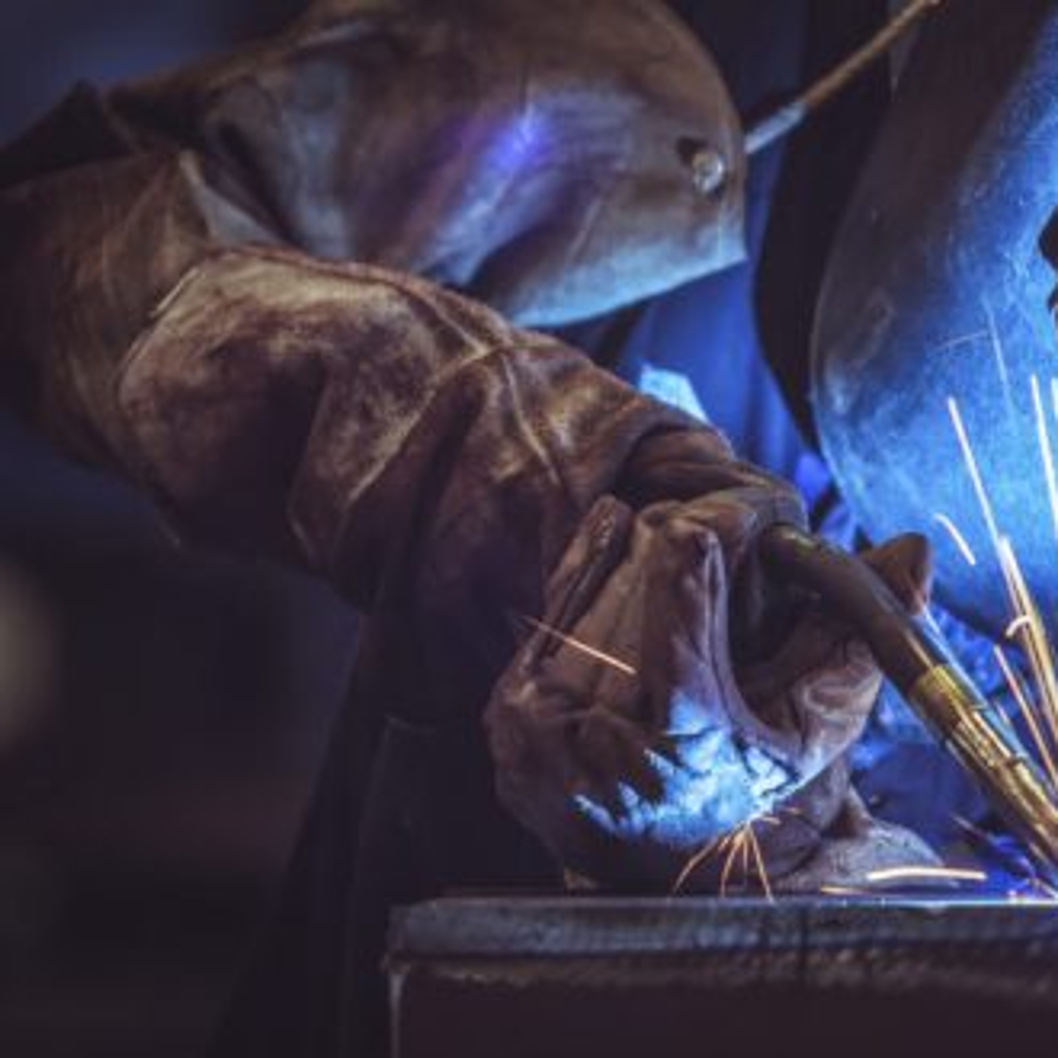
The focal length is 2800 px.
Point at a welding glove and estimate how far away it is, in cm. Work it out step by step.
Pixel: (694, 697)
Opposite edges: (642, 447), (738, 886)
Span in the image = sqrt((738 - 642)^2 + (886 - 447)^2) = 449 px
Physical span ≈ 14.0 cm
Distance = focal length * physical span / span in the image = 2800 * 14.0 / 449 = 87.3 cm
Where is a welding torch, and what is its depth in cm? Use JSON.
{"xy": [934, 694], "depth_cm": 87.0}
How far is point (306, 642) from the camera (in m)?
1.296
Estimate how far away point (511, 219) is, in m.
1.310
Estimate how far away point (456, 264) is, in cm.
129.6
